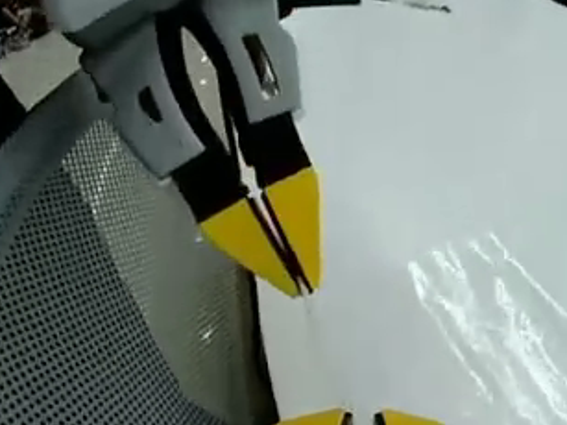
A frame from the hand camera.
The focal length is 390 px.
(1) What depth would a depth sensor at the camera report for the spot at pixel [150, 43] in cm? A rough figure will do. Say it as you would aloud.
Solution: Fourteen centimetres.
(2) Identify whichever of the spot at pixel [318, 60] and the spot at pixel [290, 193] lies farther from the camera.
Solution: The spot at pixel [318, 60].
(3) Measure the straight-line distance from the spot at pixel [482, 353] to the spot at pixel [385, 226]. In cm, please. A rough figure will do. Say it as you would aloud.
Solution: Thirteen centimetres.
